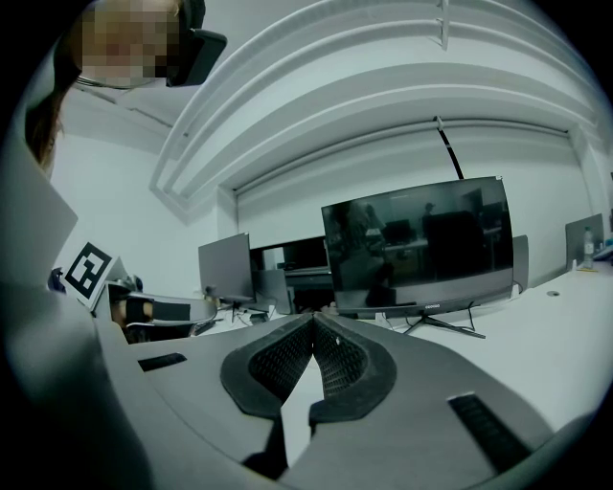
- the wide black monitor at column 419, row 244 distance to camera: 34.6 cm
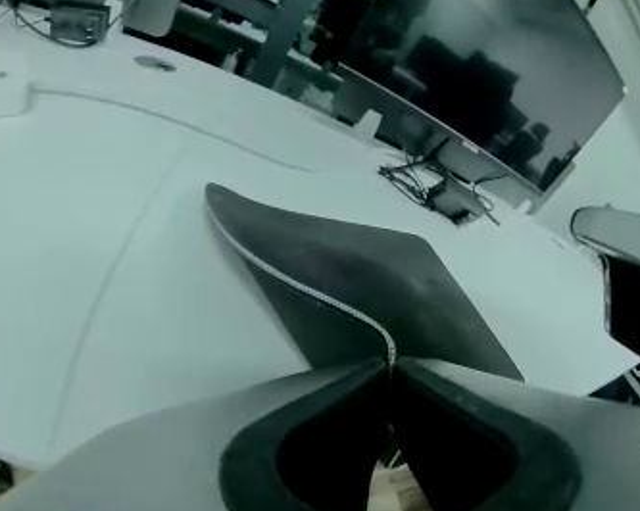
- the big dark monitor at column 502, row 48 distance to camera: 34.8 cm
